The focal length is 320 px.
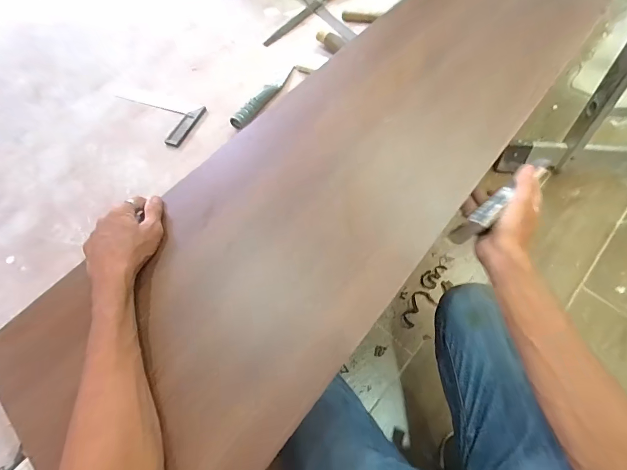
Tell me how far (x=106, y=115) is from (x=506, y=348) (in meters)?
0.773

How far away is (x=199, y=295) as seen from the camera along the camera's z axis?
0.359 m

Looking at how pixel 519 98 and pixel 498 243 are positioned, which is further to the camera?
pixel 519 98

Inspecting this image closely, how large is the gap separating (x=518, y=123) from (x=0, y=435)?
2.599ft

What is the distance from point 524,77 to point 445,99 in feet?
0.392

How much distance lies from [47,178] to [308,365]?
0.583m

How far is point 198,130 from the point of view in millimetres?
591

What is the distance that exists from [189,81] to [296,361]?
0.580m

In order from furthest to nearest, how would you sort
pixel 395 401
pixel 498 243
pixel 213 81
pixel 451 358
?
pixel 395 401
pixel 213 81
pixel 451 358
pixel 498 243

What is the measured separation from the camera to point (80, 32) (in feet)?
2.453

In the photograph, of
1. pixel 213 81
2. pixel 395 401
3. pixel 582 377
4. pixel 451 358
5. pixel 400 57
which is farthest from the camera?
pixel 395 401

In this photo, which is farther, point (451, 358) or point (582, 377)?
point (451, 358)

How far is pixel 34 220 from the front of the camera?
52.0 centimetres

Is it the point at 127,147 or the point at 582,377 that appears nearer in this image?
the point at 582,377

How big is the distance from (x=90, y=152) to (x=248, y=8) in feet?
1.599

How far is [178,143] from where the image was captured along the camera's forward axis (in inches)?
22.72

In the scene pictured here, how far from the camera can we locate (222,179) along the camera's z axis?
46.0 cm

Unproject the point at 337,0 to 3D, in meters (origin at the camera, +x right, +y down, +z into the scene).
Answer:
(0.057, -0.562, 0.769)

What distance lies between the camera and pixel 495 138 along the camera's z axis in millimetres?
451

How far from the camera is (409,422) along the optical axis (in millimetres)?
688

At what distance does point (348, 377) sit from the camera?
2.376ft

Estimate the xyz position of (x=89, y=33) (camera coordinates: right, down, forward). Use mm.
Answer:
(-519, -466, 743)

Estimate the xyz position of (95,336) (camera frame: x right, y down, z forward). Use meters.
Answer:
(-0.216, 0.100, 0.317)
